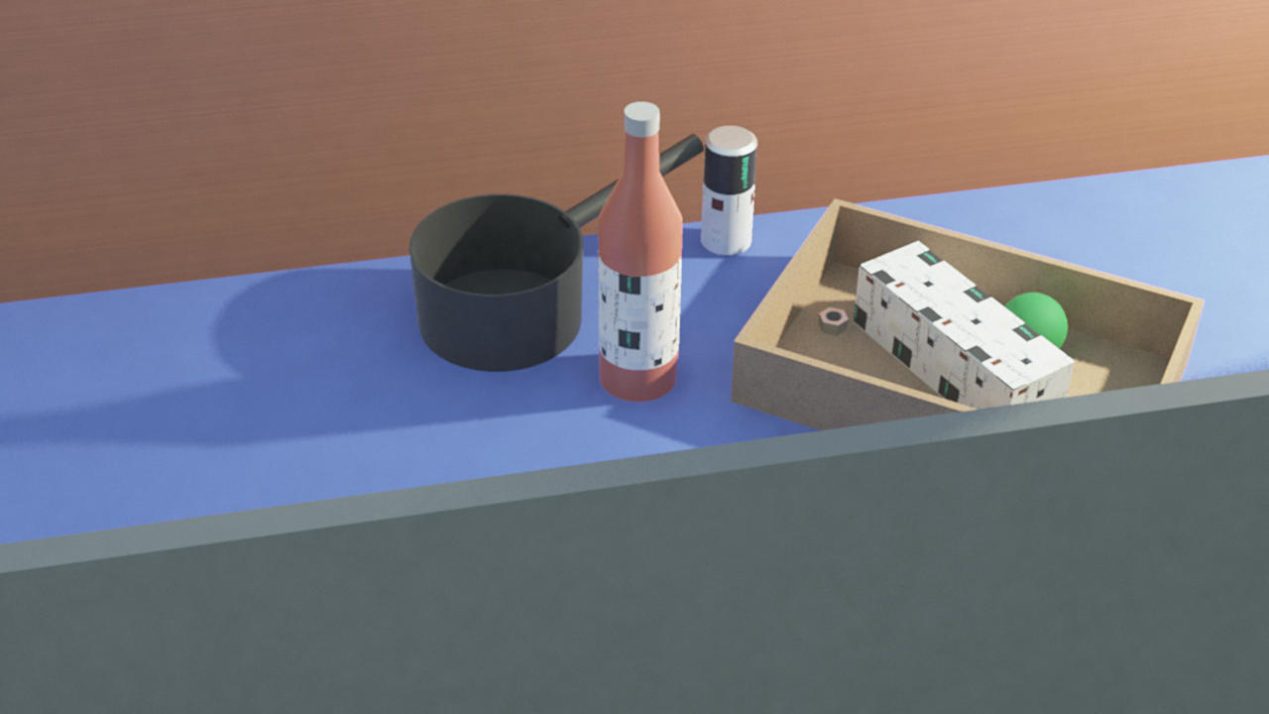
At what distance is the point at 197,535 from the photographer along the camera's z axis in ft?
2.909

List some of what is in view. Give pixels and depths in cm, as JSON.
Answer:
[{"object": "can", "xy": [728, 190], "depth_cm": 184.5}, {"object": "bottle", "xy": [639, 270], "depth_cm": 162.2}]

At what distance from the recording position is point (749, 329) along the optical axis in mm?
1689

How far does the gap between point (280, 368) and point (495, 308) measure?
228 millimetres

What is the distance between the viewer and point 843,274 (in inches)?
73.89

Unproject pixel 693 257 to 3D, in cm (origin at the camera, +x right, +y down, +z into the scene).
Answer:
(6.2, -10.5, 190.2)

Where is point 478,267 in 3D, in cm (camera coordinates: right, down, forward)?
(-16.2, -9.3, 186.9)

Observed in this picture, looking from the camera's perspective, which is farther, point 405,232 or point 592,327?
point 405,232

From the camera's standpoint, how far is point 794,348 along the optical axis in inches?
70.15

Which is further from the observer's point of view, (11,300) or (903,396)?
(11,300)

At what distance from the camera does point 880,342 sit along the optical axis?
5.853ft

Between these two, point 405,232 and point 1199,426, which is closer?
point 1199,426

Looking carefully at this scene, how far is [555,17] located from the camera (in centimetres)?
192.2

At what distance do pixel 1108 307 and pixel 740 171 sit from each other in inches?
15.39

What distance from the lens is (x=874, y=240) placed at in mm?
1854

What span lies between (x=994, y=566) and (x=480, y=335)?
801 mm

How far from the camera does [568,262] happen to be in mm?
1824

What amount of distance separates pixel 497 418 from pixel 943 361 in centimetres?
42.6
